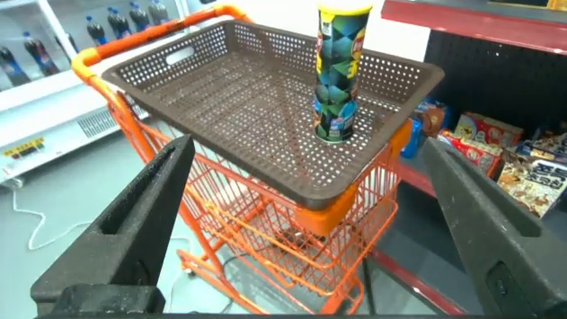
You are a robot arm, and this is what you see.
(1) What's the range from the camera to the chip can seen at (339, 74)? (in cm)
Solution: 39.3 cm.
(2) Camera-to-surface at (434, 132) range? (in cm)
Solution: 87.9 cm.
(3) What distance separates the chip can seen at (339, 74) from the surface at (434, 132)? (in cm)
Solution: 61.4 cm.
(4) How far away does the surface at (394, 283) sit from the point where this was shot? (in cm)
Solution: 104.0 cm.
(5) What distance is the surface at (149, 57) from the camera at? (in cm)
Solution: 62.9 cm.
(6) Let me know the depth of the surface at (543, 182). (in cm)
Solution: 61.8 cm.
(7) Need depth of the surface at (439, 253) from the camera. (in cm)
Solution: 102.2 cm.
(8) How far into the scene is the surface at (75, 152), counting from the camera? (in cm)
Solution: 169.1 cm.
